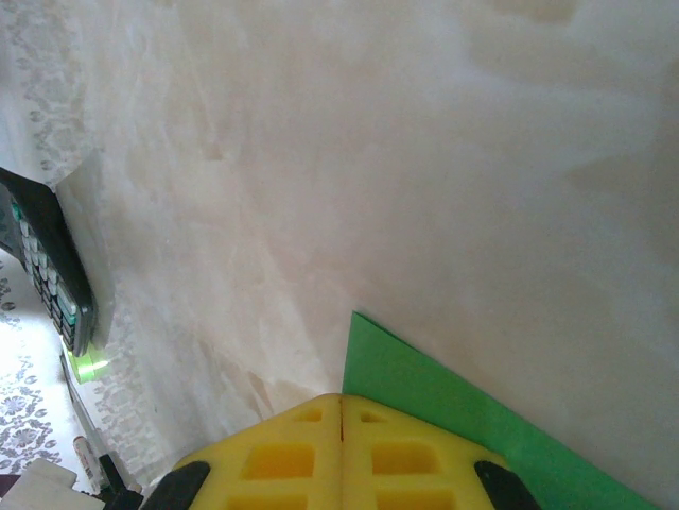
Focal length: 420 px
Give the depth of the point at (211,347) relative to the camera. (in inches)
5.9

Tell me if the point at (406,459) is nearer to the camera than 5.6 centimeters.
No.

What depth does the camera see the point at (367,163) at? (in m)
0.073

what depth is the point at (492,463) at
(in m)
0.063

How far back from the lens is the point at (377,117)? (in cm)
6.9

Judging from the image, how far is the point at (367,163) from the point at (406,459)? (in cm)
5.2

